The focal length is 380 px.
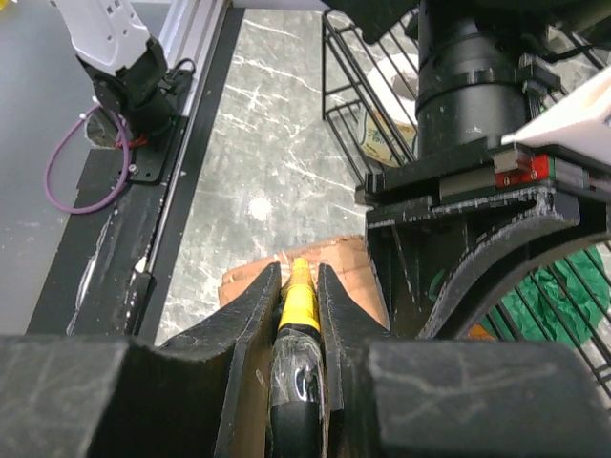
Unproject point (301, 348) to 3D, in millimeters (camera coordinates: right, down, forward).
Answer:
(-2, 26, 81)

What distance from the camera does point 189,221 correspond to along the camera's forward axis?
48.9cm

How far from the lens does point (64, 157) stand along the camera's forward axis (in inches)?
20.93

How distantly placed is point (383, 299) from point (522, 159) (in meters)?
0.109

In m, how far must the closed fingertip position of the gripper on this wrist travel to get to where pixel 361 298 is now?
0.079

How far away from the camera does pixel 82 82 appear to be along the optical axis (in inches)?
23.10

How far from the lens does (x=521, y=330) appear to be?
29.7cm

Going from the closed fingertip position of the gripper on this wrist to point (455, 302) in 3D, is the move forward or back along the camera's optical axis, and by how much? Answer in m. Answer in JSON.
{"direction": "forward", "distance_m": 0.028}

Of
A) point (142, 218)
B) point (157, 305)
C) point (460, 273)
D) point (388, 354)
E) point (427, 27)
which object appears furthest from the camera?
point (142, 218)

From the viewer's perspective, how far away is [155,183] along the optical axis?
0.507m

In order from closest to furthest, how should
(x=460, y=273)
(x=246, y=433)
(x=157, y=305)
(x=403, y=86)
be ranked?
(x=246, y=433) < (x=460, y=273) < (x=403, y=86) < (x=157, y=305)

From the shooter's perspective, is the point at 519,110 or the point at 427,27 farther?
the point at 427,27

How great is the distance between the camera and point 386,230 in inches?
8.07

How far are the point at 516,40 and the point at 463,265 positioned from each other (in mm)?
105

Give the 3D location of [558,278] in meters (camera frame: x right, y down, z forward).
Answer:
(0.204, 0.043, 0.308)

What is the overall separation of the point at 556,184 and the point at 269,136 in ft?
1.467

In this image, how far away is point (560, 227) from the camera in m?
0.137

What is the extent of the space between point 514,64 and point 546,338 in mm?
213

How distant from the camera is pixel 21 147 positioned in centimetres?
54.2

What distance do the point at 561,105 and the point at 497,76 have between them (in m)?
0.051

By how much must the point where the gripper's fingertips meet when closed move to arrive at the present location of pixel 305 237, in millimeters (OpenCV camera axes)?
(-4, -5, 324)

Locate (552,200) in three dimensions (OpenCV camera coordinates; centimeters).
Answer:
(8.3, -0.9, 12.8)

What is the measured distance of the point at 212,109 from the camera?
0.562 m

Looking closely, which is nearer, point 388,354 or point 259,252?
point 388,354

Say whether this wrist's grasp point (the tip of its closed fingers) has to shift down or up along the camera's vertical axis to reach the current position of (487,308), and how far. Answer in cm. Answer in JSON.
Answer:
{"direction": "down", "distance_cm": 2.2}

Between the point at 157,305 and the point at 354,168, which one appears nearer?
the point at 157,305

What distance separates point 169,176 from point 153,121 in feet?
0.251
